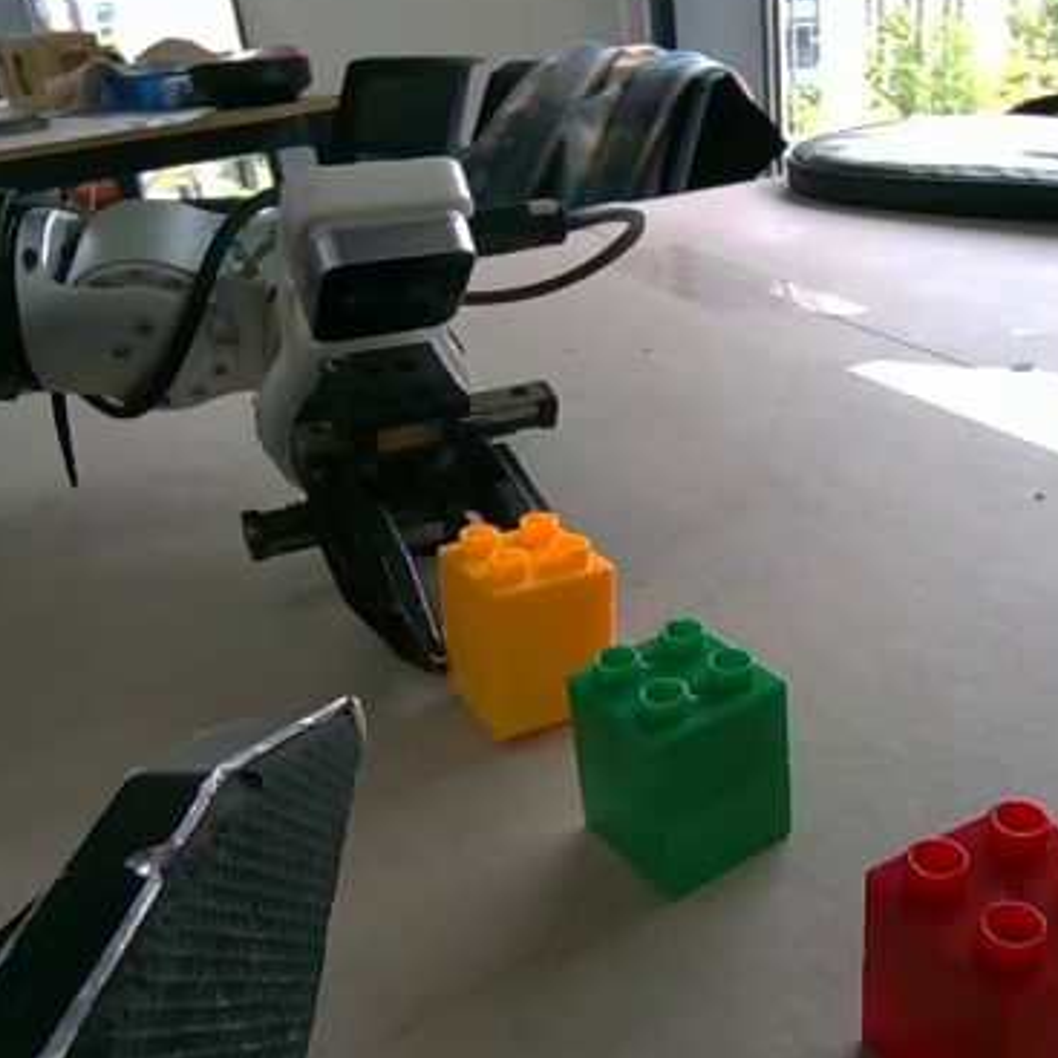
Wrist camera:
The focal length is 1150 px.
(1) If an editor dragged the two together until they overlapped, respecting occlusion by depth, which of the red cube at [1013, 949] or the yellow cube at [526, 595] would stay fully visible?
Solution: the red cube
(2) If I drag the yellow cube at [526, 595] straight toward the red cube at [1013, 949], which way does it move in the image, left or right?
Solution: right
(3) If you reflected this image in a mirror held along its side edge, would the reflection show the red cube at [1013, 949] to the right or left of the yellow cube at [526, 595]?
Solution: left
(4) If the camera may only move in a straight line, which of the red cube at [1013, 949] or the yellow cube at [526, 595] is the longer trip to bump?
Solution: the yellow cube
